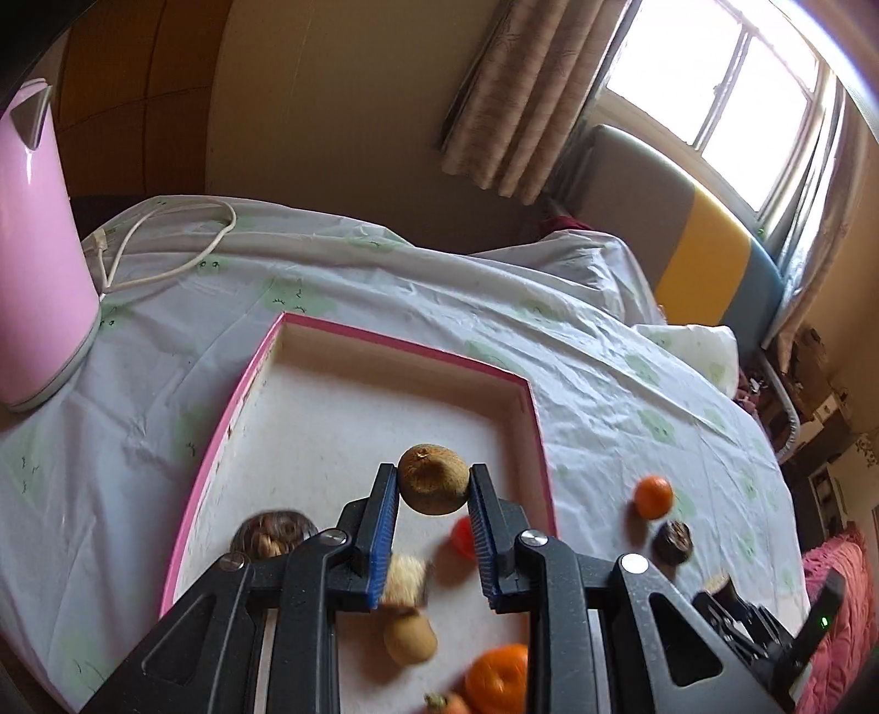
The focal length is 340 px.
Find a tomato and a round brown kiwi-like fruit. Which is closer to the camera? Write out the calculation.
Tomato: pixel (463, 540), depth ~ 16.2 cm
Round brown kiwi-like fruit: pixel (434, 477), depth ~ 10.7 cm
Compare the depths: 10.7 < 16.2
Closer to the camera: round brown kiwi-like fruit
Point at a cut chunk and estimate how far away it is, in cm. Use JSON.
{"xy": [405, 583], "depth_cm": 12.8}
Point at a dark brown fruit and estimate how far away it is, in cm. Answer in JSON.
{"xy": [272, 536], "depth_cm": 12.4}
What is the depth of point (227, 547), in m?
0.132
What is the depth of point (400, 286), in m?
0.316
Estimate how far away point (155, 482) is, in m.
0.138
